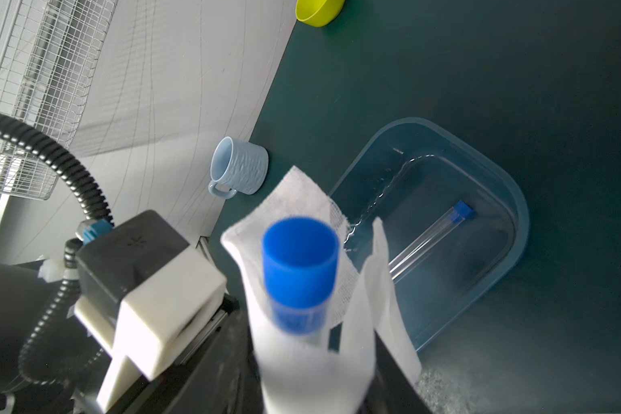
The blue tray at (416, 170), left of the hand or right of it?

Right, I think.

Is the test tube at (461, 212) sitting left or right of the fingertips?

Hmm, right.

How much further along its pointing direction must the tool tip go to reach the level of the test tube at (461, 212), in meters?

Roughly 0.161 meters ahead of the tips.

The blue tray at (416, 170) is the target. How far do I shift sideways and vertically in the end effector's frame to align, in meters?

The gripper should go 0.144 meters to the right and 0.052 meters down.

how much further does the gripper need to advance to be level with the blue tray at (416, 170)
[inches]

The blue tray at (416, 170): 8.8 inches.

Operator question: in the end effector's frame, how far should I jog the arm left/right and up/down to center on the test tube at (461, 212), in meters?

The in-plane displacement from the gripper axis to the test tube at (461, 212) amounts to 0.165 meters to the right and 0.063 meters down.

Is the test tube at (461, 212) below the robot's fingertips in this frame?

No.

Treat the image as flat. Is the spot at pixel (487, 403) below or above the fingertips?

In the image, the spot at pixel (487, 403) is below the fingertips.

